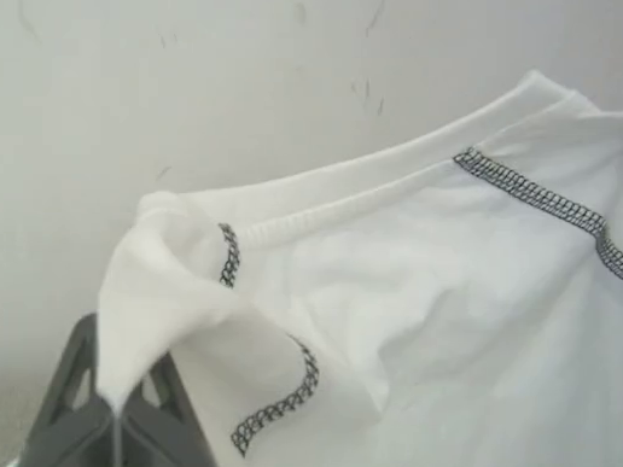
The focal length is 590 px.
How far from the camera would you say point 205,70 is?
1.461 feet

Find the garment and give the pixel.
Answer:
(453,371)

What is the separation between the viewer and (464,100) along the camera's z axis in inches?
22.17

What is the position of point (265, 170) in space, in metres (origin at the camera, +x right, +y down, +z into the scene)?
(-0.039, -0.052, 0.511)

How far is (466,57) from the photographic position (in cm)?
54.1

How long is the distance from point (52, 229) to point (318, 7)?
10.45 inches

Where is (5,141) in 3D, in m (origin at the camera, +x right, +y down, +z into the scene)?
(-0.220, -0.069, 0.400)

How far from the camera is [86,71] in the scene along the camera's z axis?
1.325 feet

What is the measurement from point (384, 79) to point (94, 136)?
0.238 metres

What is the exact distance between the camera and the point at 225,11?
0.430m

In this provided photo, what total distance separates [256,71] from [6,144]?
197 mm

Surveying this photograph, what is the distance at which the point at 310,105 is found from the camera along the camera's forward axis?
1.640ft

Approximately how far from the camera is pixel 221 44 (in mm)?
440

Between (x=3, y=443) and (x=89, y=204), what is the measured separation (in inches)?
7.84

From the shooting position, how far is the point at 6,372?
1.625 ft
